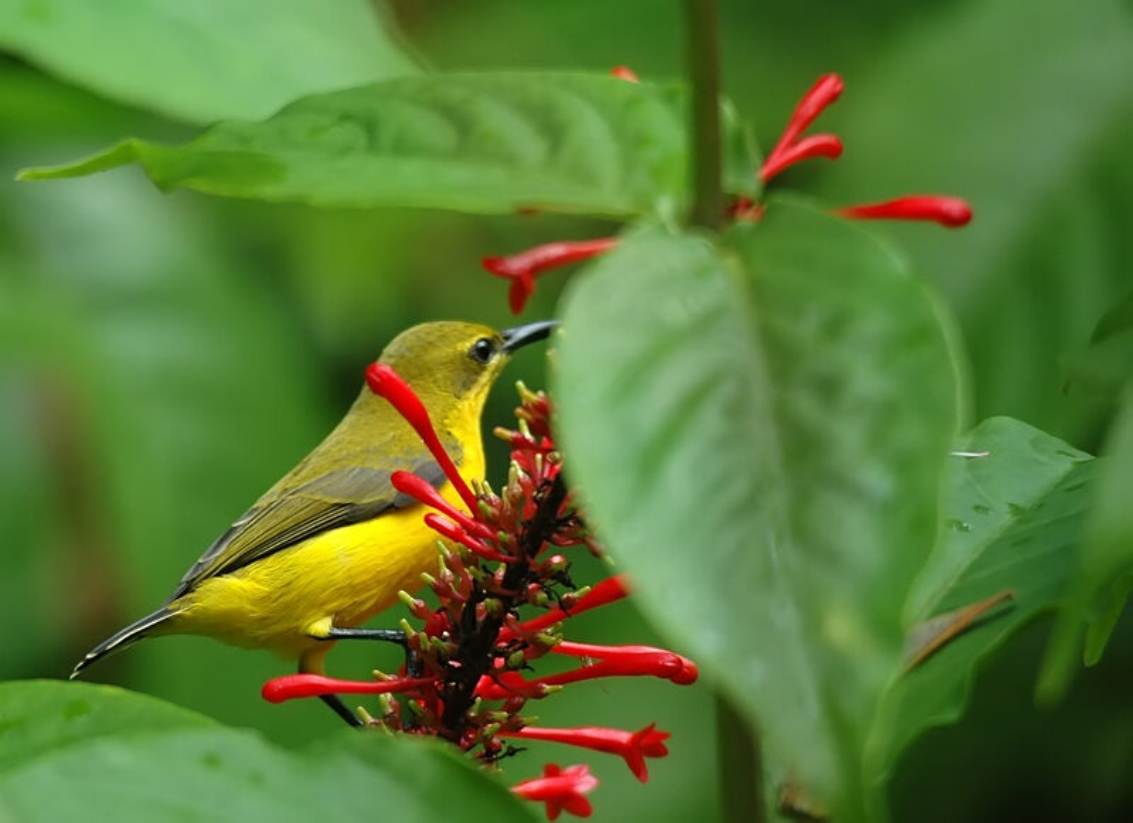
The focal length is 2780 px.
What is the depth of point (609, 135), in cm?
33.1
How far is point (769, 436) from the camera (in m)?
0.305
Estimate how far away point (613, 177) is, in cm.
32.8
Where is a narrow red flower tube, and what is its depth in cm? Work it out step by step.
Location: (592, 672)
Edge pixels: (476, 686), (686, 657)
Apparent size = √((686 − 476)² + (686 − 657)²) = 212 px
Actual size ≈ 3.2 cm
Distance from the camera = focal length × actual size / apparent size = 2780 × 3.2 / 212 = 42.0 cm
